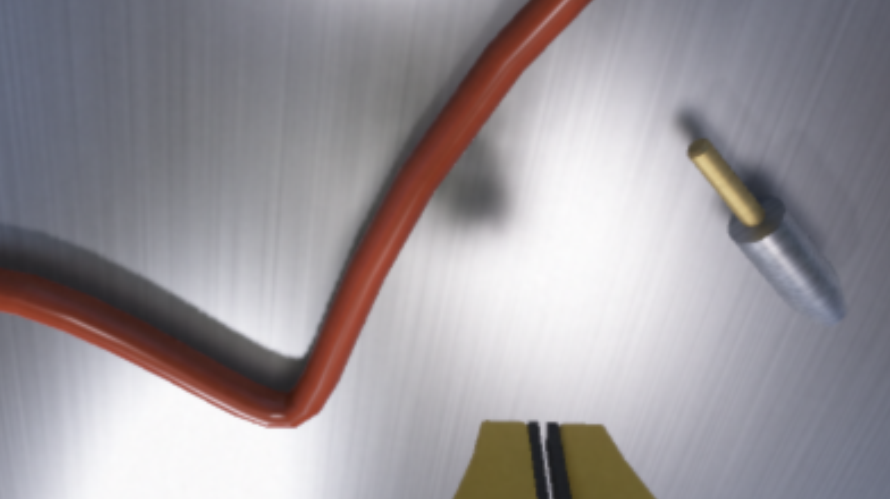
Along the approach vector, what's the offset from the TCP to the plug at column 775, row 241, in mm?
It's 12 millimeters.
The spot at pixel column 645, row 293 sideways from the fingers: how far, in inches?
Estimate: 0.8 inches right.
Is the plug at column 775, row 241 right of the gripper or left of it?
Hmm, right.
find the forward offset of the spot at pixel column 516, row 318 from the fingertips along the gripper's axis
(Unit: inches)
1.0 inches or so.
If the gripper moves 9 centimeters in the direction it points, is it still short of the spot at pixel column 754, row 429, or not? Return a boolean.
false
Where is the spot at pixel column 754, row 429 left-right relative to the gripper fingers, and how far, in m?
0.046 meters right.
